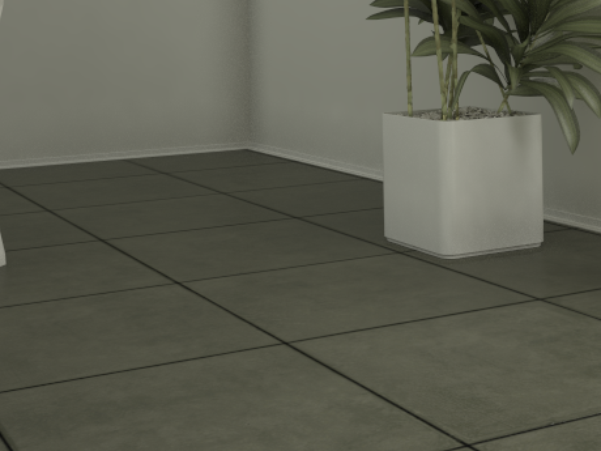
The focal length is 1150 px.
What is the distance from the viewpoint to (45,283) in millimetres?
2852

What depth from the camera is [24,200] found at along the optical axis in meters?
4.09

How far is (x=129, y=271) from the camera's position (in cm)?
295

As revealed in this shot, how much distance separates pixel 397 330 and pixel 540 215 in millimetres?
879

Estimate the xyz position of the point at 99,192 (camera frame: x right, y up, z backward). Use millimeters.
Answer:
(-722, 120, -4222)

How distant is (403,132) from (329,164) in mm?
1666

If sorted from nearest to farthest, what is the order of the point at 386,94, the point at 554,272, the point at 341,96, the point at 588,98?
the point at 554,272
the point at 588,98
the point at 386,94
the point at 341,96

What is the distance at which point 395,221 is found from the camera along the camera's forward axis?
3.17 m

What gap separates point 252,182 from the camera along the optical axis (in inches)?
172

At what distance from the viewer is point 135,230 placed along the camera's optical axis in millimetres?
3484

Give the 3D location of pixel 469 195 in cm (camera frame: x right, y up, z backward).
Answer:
(43, 8, -297)

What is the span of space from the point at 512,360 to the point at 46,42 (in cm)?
333

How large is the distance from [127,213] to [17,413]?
73.0 inches

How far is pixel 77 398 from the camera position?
2.02 metres

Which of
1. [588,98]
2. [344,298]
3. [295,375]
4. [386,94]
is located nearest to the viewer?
[295,375]

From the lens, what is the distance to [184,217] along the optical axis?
3.68 metres

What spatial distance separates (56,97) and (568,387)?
3.47m

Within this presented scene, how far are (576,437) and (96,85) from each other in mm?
3671

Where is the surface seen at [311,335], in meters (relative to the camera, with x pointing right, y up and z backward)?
(0.02, -0.21, -2.34)

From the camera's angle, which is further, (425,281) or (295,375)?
(425,281)

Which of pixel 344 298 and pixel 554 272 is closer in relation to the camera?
pixel 344 298

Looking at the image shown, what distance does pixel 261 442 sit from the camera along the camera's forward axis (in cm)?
180

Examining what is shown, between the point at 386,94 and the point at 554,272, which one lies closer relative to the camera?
the point at 554,272
